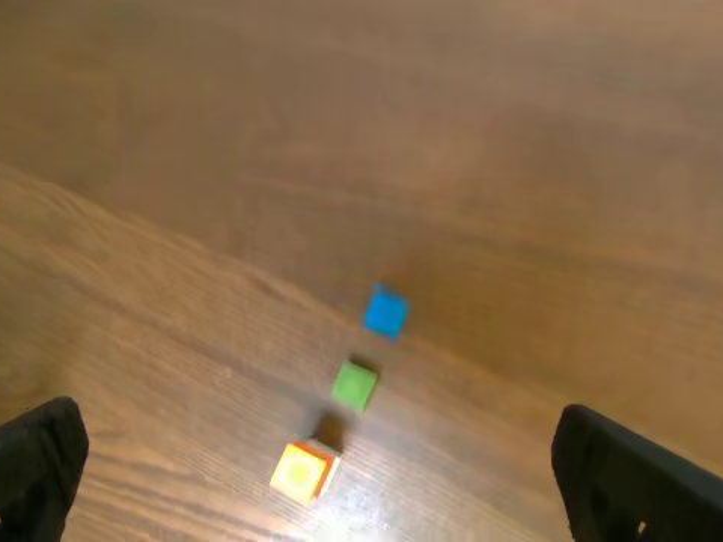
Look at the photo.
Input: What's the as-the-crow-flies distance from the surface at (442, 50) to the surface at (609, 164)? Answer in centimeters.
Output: The actual distance between the surface at (442, 50) and the surface at (609, 164) is close to 17 cm.
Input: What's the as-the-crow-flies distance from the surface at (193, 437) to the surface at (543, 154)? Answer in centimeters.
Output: The actual distance between the surface at (193, 437) and the surface at (543, 154) is close to 36 cm.
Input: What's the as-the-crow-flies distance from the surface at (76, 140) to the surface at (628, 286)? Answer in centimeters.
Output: The actual distance between the surface at (76, 140) and the surface at (628, 286) is close to 50 cm.
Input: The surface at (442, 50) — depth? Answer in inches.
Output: The distance between the lens and the surface at (442, 50) is 18 in.
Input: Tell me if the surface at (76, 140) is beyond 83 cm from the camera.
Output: No
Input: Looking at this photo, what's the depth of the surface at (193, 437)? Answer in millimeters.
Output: The distance from the camera to the surface at (193, 437) is 371 mm.
